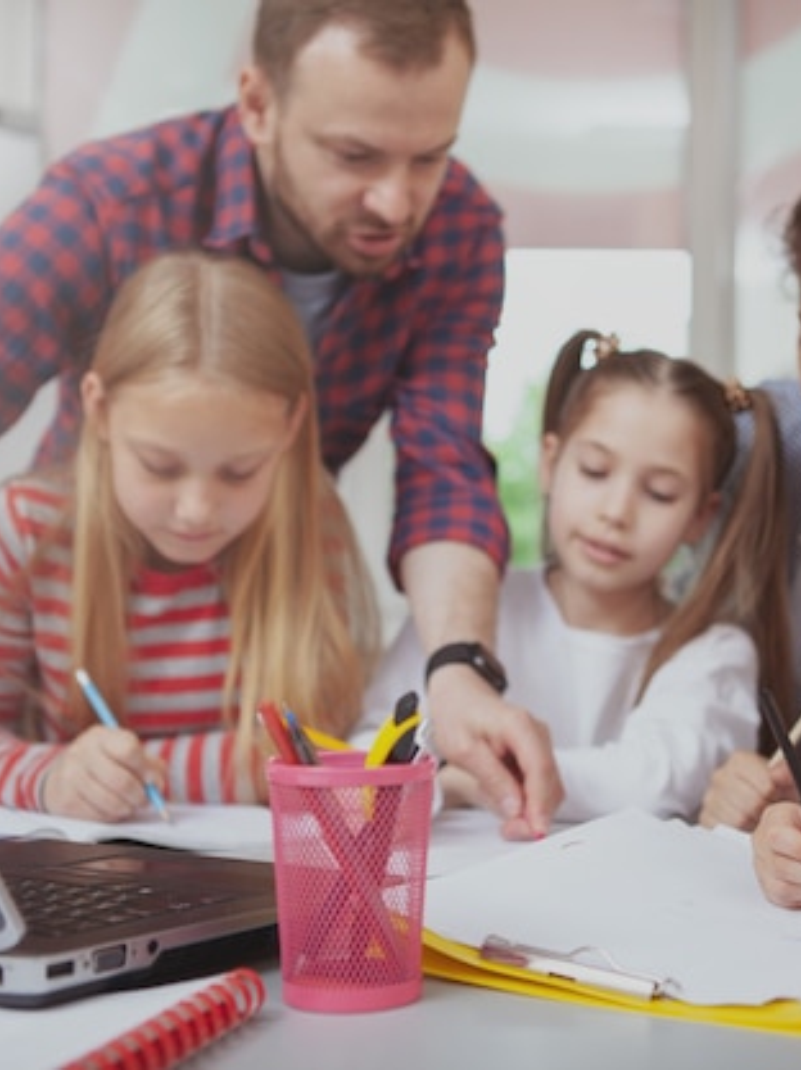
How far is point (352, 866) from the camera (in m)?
0.780
